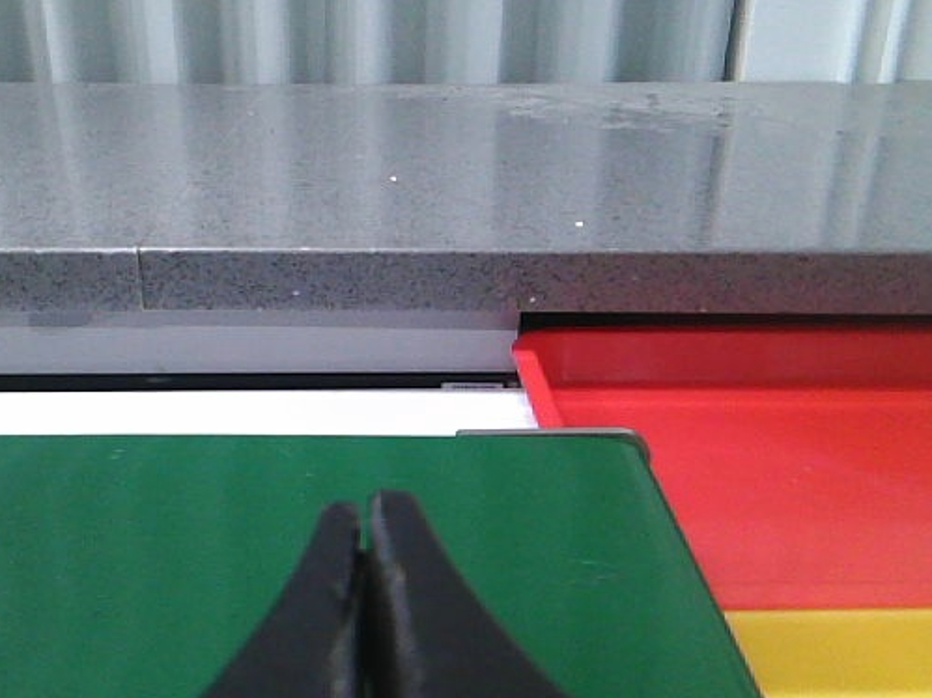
**Question:** Which way and how far, horizontally and vertically, to line the fingers up with the yellow tray at <873, 674> in centimeters? No need to be exact. Reply in plain English.
**Answer:** Slide 18 cm right and 17 cm down.

**Question:** Tell me whether the red tray at <777, 450> sits left of the fingers. Answer yes or no.
**Answer:** no

**Question:** Given the gripper's current pointing direction, how far ahead of the fingertips is the red tray at <777, 450> in centimeters? No need to be exact. Reply in plain English.
**Answer:** Roughly 33 cm.

**Question:** How far ahead of the fingertips, in the direction they point, is the yellow tray at <873, 674> in centimeters? No need to be exact. Reply in plain English.
**Answer:** It's 16 cm.

